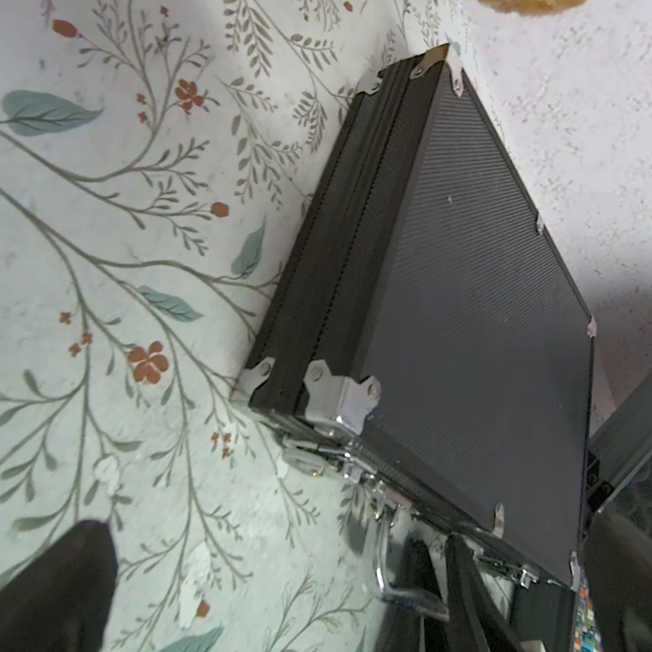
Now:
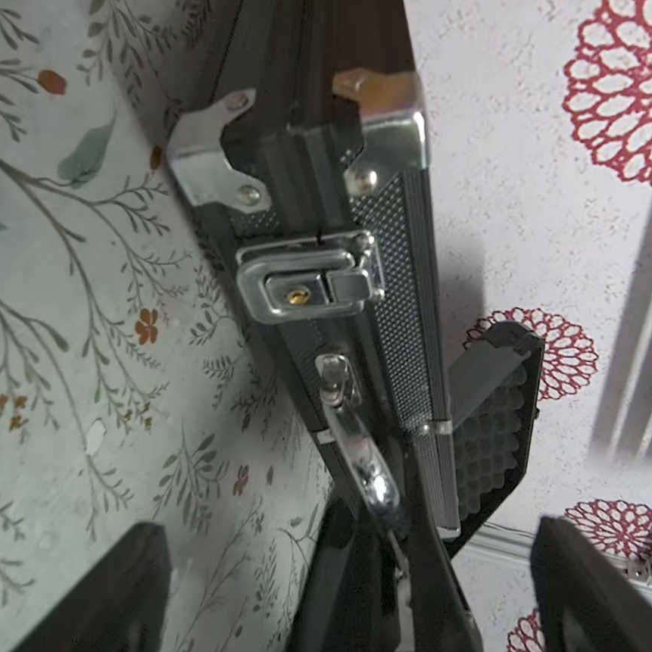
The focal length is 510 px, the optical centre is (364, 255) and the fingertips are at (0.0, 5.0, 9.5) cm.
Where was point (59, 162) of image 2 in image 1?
[231, 263]
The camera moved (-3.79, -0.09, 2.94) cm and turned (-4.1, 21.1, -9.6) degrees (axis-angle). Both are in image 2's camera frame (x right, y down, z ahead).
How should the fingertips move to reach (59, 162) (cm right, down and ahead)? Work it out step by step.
Match in image 1: (231, 263)
Lens distortion: small
With the camera's turn undone = (231, 263) rotated by (4.1, -21.1, 9.6) degrees = (1, 180)
Disparity in x = 1 - 59 = -58 px
Pixels from centre = 1 - 364 = -363 px
Depth = (focal length * move right - pixels from centre * move ahead) / disparity = (510 * (-3.79) - (-363) * 2.94) / (-58) = (-1932.9 - (-1067.22)) / (-58) = -865.68 / (-58) = 14.9 cm
Right of the camera ≈ -8.9 cm
Down from the camera ≈ -2.5 cm
From the fingertips = (right, down, depth) - fingertips = (-8.9, -2.5, 14.9) - (0.0, 5.0, 9.5) = (-8.9, -7.5, 5.4) cm
Between the fingers? no
